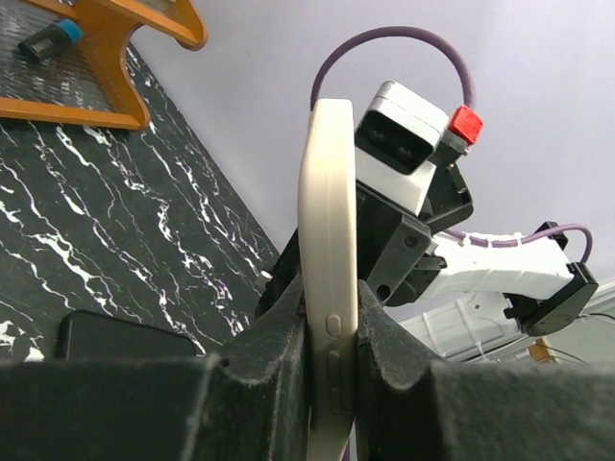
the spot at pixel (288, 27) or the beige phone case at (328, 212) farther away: spot at pixel (288, 27)
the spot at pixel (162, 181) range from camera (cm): 61.4
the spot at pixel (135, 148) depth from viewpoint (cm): 59.6
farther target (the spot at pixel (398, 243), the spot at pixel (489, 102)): spot at pixel (489, 102)
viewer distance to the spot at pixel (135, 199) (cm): 54.7
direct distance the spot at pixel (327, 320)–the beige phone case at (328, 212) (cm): 2.6
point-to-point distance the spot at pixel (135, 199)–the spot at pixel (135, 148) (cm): 9.1
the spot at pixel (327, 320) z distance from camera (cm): 9.7
